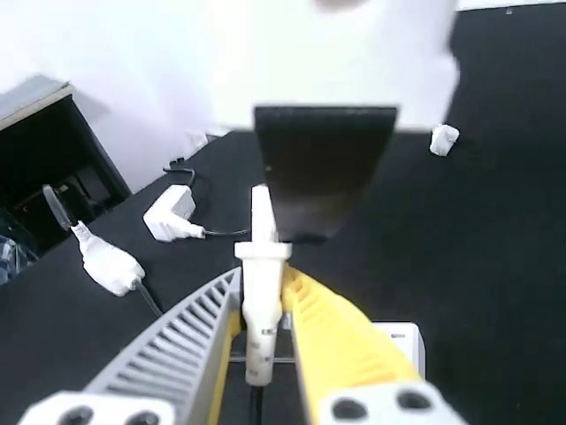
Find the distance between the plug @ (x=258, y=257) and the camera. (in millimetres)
Depth: 119 mm.
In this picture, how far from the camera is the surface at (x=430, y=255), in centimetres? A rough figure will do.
26 cm, roughly.
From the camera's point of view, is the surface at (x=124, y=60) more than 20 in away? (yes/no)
yes
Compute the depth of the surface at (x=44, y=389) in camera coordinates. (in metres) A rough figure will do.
It's roughly 0.28 m from the lens.
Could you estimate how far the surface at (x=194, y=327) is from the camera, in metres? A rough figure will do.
Somewhere near 0.10 m.
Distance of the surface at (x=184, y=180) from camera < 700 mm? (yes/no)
yes
